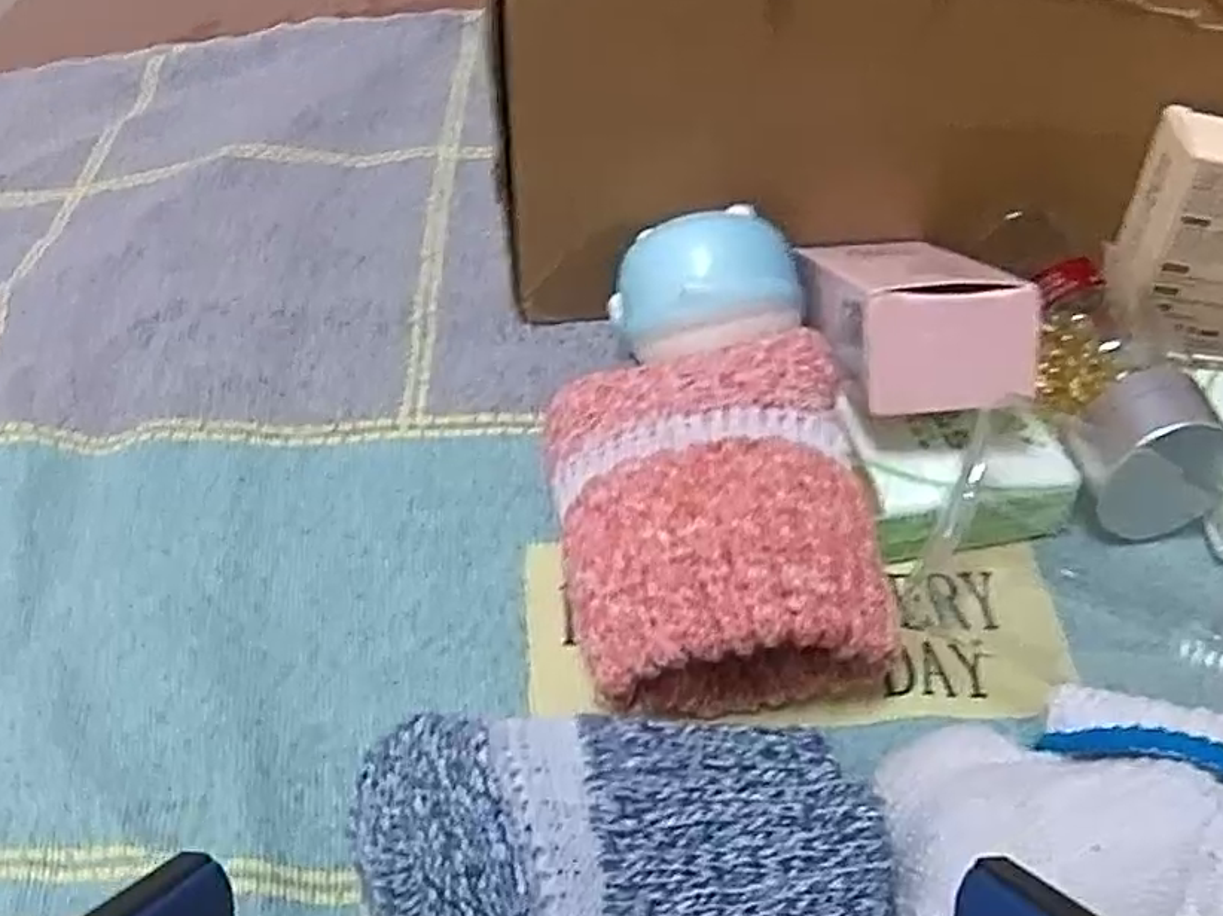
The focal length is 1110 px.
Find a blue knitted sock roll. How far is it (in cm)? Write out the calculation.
Location: (625, 884)
Edges: (362, 881), (893, 881)
Size in the image = 893 − 362 = 531 px
Real size ≈ 8.0 cm
Depth = focal length × real size ÷ size in the image = 1110 × 8.0 ÷ 531 = 16.7 cm
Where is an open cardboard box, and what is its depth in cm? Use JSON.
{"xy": [908, 51], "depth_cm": 23.8}
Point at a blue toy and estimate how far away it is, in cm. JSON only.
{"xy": [700, 274], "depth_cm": 25.2}
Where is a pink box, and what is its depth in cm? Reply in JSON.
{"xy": [923, 326], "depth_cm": 21.9}
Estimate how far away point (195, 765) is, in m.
0.211
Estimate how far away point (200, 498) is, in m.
0.260
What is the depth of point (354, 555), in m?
0.250
